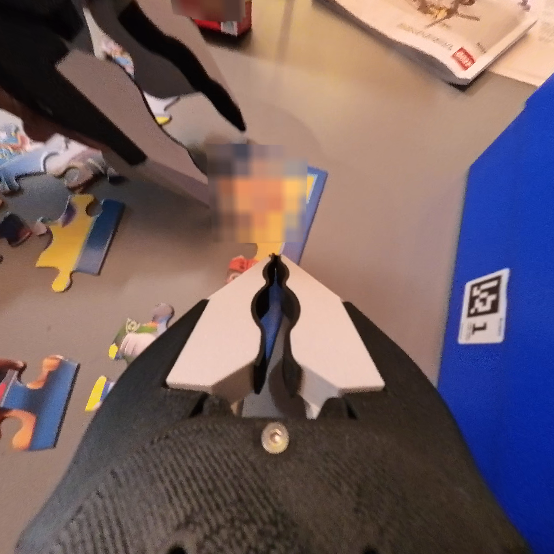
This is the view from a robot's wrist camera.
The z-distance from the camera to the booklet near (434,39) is 0.226 m.
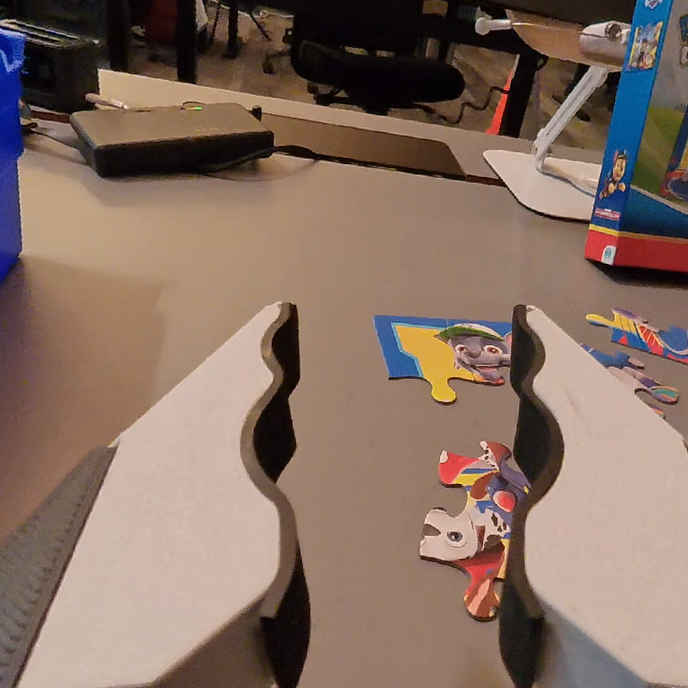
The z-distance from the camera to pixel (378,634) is 0.192 m.
